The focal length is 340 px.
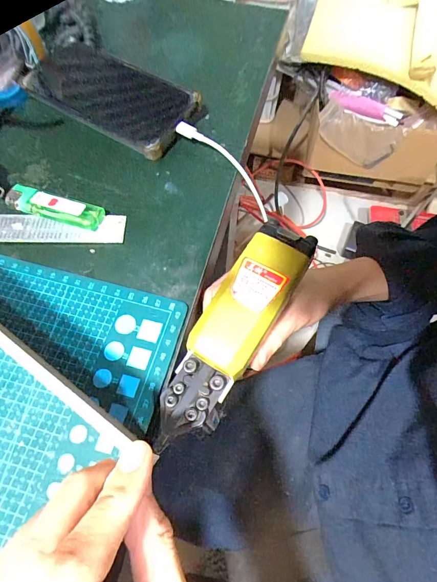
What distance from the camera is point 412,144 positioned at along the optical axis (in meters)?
0.943

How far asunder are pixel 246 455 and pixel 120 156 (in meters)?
0.326

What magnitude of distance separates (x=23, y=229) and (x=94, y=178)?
0.072m

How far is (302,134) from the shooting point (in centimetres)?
111.9

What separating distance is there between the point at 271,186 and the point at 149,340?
45.72 inches

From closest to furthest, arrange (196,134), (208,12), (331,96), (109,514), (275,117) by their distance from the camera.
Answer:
(109,514), (196,134), (208,12), (331,96), (275,117)

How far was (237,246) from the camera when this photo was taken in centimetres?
110.4

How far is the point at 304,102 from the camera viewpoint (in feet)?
4.268

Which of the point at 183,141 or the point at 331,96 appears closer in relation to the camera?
the point at 183,141

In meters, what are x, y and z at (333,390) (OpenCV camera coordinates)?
(0.126, 0.110, 0.374)

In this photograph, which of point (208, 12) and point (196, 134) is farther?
point (208, 12)

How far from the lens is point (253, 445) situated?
1.207ft

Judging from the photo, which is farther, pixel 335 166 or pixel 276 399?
pixel 335 166

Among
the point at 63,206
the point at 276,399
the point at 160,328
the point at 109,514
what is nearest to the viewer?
the point at 109,514

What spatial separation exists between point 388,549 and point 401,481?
0.052m

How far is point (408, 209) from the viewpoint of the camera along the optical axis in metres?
1.181

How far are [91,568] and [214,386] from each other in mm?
104

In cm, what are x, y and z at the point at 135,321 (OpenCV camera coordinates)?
(-5.5, 2.0, 22.8)

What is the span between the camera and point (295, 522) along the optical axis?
0.331 metres

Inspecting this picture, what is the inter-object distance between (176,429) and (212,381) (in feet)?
0.106

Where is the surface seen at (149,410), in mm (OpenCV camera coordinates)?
(-41, 71, 202)

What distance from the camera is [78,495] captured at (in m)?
0.124

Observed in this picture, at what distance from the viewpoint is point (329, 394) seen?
14.71 inches
